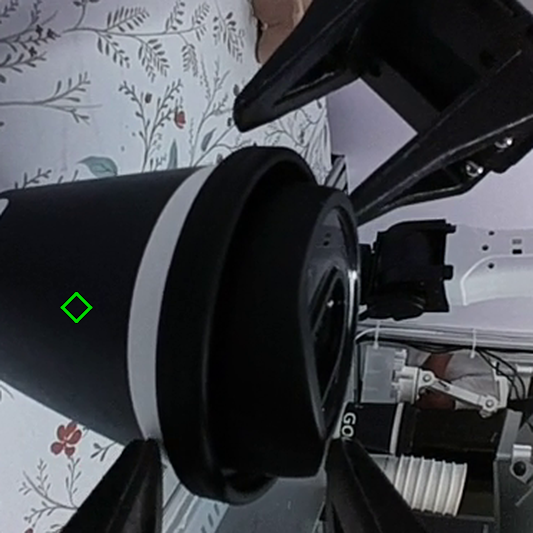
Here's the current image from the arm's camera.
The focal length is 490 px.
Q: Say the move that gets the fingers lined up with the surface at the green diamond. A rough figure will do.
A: left by 3cm, up by 3cm
